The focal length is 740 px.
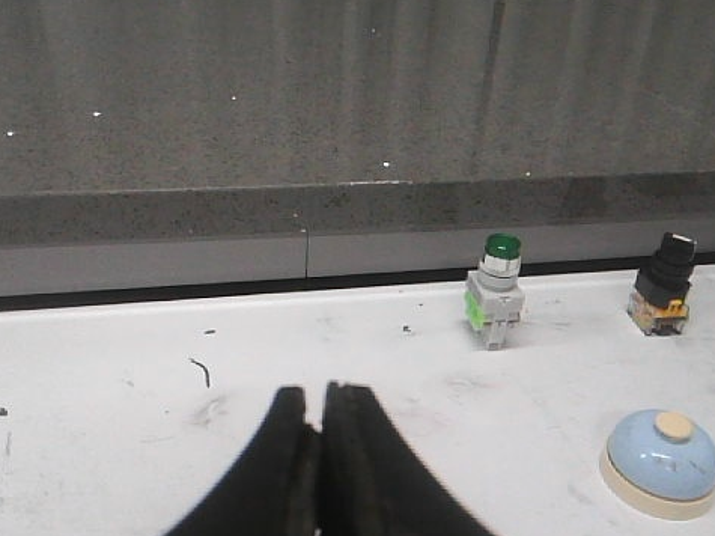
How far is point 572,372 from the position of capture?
51.5 centimetres

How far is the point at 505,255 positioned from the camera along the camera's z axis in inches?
19.29

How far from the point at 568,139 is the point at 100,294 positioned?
1.293 feet

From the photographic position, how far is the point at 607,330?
1.832 ft

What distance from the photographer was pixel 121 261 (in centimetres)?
52.9

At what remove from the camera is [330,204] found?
53.2 cm

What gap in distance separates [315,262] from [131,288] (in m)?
0.138

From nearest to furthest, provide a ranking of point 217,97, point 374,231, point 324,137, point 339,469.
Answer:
point 339,469 → point 374,231 → point 324,137 → point 217,97

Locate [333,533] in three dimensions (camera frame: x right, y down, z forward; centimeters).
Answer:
(-0.3, 3.8, 10.7)

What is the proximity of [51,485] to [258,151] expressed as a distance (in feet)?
0.927

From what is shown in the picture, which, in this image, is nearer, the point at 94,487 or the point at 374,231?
the point at 94,487

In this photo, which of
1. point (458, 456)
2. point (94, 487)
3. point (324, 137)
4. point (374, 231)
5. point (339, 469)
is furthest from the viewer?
point (324, 137)

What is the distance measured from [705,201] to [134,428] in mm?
460

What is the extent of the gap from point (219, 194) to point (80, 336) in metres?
0.138

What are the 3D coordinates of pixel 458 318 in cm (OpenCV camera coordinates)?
(7.5, 3.8, 55.7)

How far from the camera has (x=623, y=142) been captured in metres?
0.626

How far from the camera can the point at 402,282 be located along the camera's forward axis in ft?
1.939

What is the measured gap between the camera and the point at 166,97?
0.654 meters

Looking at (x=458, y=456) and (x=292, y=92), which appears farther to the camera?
(x=292, y=92)

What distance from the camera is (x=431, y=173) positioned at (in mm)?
550

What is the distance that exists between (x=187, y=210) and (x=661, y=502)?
0.343 m

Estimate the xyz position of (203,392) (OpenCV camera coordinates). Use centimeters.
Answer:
(-9.8, 8.0, 47.1)

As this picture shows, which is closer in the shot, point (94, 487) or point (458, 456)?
point (94, 487)
